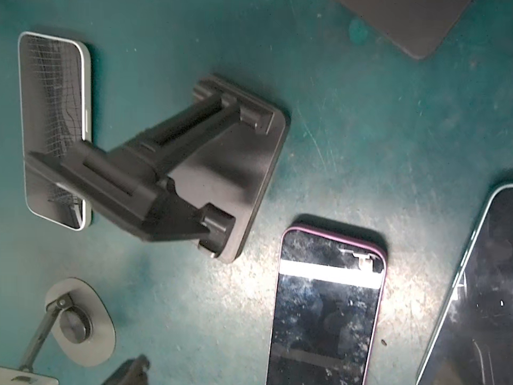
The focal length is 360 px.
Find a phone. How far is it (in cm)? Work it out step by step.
Position in the image: (331, 277)
Edge pixels: (272, 324), (372, 343)
Size in the image = √((372 - 272)² + (343 - 324)²) = 102 px
True size ≈ 7.1 cm
Depth = focal length · true size / size in the image = 360 · 7.1 / 102 = 25.1 cm
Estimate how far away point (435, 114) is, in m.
0.207
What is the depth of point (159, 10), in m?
0.254
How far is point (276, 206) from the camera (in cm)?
25.1
